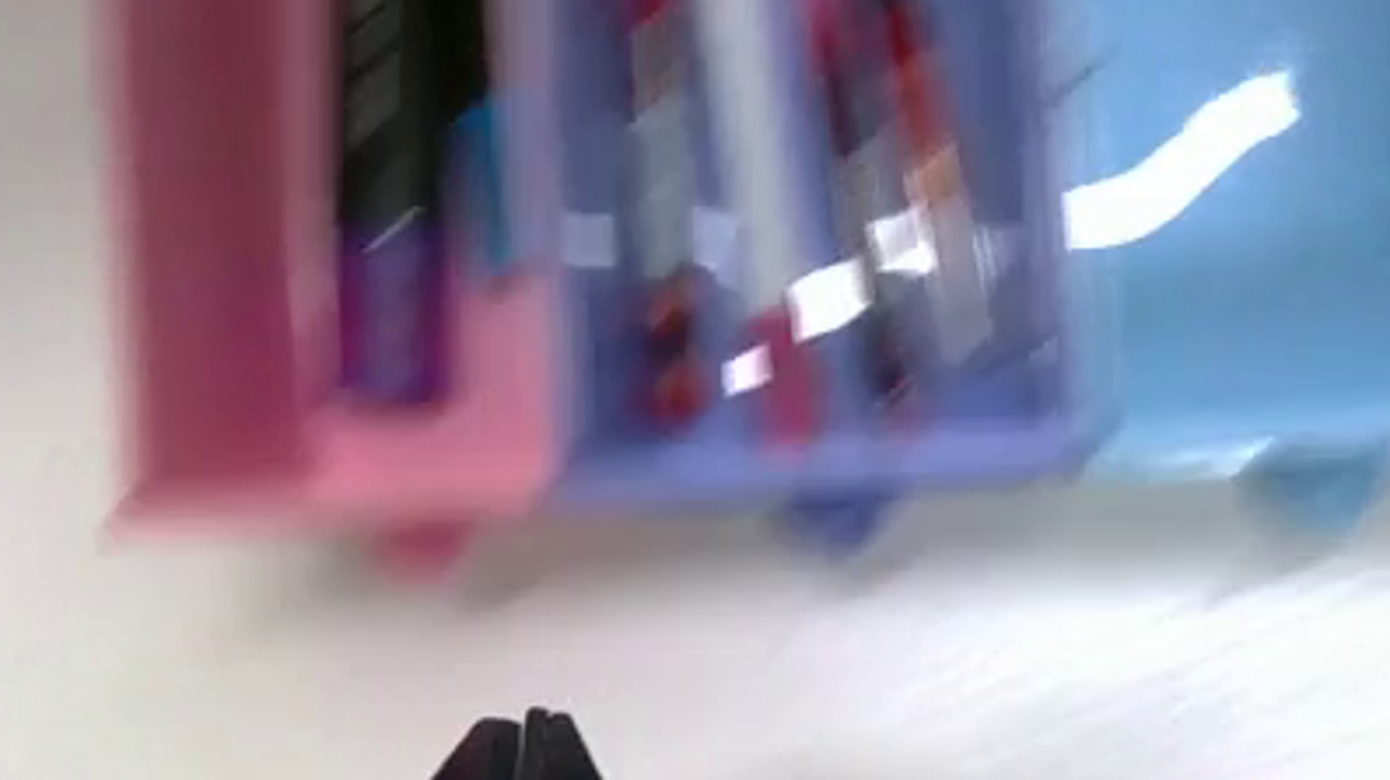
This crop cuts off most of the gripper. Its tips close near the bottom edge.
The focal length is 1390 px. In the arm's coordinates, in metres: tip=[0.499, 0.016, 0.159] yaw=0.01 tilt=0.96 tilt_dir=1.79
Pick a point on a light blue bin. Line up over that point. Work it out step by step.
Light blue bin: at (1290, 64)
Where the gripper would land: (734, 696)
Error right in the image ≈ 0.100 m
Error up in the image ≈ 0.109 m
Image right, in the arm's axes = (cos(yaw), sin(yaw)) = (cos(0.01), sin(0.01)) = (1.000, 0.010)
Image up, in the arm's axes = (-sin(yaw), cos(yaw)) = (-0.010, 1.000)
Move = error right × image right + error up × image up = 0.100 × (1.000, 0.010) + 0.109 × (-0.010, 1.000) = (0.099, 0.110) m
New position = tip + move = (0.499, 0.016) + (0.099, 0.110) = (0.598, 0.126) m
Distance to move = √(0.099² + 0.110²) = 0.148 m
Lined up already (within 0.02 m)? 0.148 ≥ 0.02, so no
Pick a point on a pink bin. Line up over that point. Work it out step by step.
Pink bin: at (236, 138)
Where the gripper would land: (734, 696)
Error right in the image ≈ -0.085 m
Error up in the image ≈ 0.106 m
Image right, in the arm's axes = (cos(yaw), sin(yaw)) = (cos(0.01), sin(0.01)) = (1.000, 0.010)
Image up, in the arm's axes = (-sin(yaw), cos(yaw)) = (-0.010, 1.000)
Move = error right × image right + error up × image up = -0.085 × (1.000, 0.010) + 0.106 × (-0.010, 1.000) = (-0.086, 0.105) m
New position = tip + move = (0.499, 0.016) + (-0.086, 0.105) = (0.413, 0.121) m
Distance to move = √((-0.086)² + 0.105²) = 0.136 m
Lined up already (within 0.02 m)? 0.136 ≥ 0.02, so no
